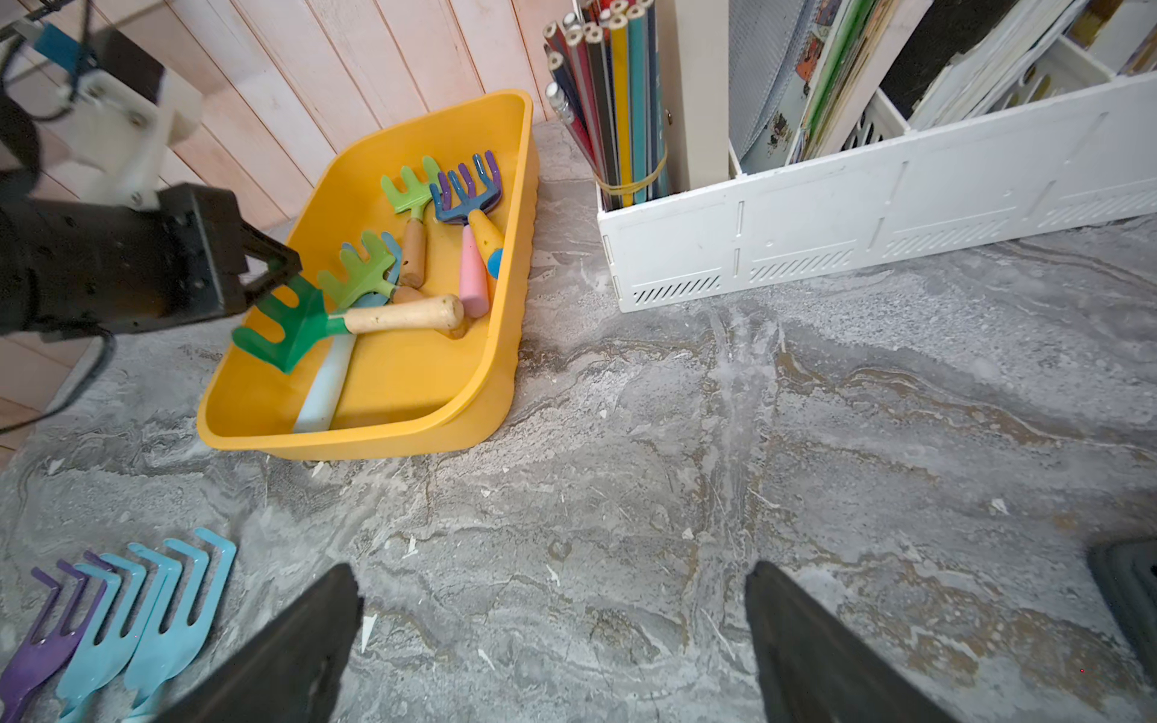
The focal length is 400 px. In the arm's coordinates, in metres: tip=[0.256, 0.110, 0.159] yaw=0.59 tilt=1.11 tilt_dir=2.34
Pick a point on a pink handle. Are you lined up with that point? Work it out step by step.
Pink handle: at (472, 272)
Spot straight below the gripper: (652, 630)
Offset right in the image ≈ -0.121 m
Offset up in the image ≈ 0.249 m
Image right, in the arm's axes = (cos(yaw), sin(yaw)) = (cos(0.59), sin(0.59)) = (0.831, 0.556)
Image up, in the arm's axes = (-sin(yaw), cos(yaw)) = (-0.556, 0.831)
Move = offset right · image right + offset up · image up = -0.121 · (0.831, 0.556) + 0.249 · (-0.556, 0.831) = (-0.239, 0.140) m
New position = tip + move = (0.256, 0.110) + (-0.239, 0.140) = (0.017, 0.250) m
Distance to move = √((-0.239)² + 0.140²) = 0.277 m
Lined up (within 0.02 m)? 0.277 ≥ 0.02, so no
